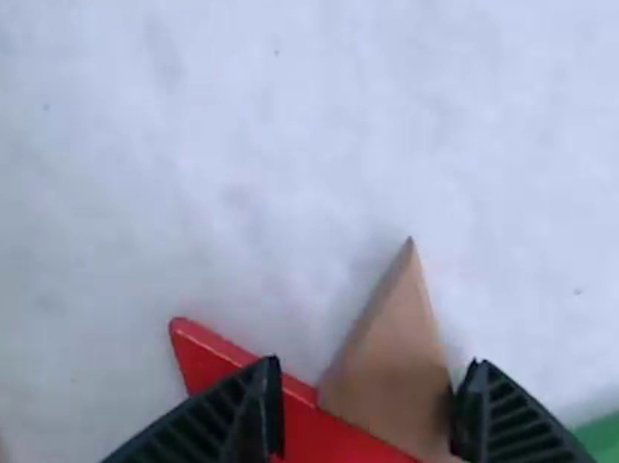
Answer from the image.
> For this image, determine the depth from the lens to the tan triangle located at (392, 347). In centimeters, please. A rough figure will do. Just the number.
12
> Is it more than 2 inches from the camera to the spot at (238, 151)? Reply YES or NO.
YES
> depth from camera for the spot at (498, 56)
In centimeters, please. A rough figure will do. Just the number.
11
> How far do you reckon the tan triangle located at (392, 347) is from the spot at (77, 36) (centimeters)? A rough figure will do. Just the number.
8
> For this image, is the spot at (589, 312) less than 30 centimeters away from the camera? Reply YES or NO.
YES
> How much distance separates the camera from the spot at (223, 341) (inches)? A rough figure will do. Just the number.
5
